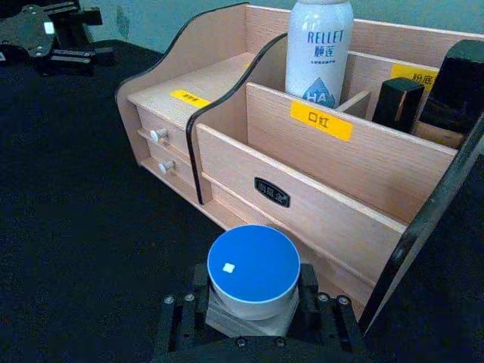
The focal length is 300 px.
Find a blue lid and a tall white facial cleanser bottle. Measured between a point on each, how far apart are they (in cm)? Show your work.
Blue lid: pixel (254, 264), depth ≈ 15.1 cm
Tall white facial cleanser bottle: pixel (321, 23), depth ≈ 19.0 cm
Offset in the image plane ≈ 15.1 cm
Depth offset = 19.0 - 15.1 = 3.9 cm
Total distance = sqrt(offset in the image plane^2 + depth offset^2) = sqrt(15.1^2 + 3.9^2) = 15.6 cm
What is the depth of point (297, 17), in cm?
19.8
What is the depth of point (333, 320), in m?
0.127
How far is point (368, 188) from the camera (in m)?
0.211
